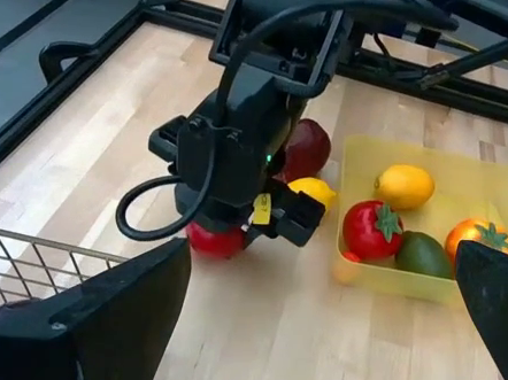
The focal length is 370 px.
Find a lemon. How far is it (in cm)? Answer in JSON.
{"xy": [405, 183], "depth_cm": 45.8}
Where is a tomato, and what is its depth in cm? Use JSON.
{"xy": [371, 224], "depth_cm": 40.1}
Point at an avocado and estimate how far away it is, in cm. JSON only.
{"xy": [422, 258], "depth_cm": 40.6}
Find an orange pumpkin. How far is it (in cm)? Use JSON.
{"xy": [478, 230], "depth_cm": 42.2}
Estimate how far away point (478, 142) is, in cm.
61.2
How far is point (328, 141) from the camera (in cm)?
47.4
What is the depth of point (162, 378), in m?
0.34
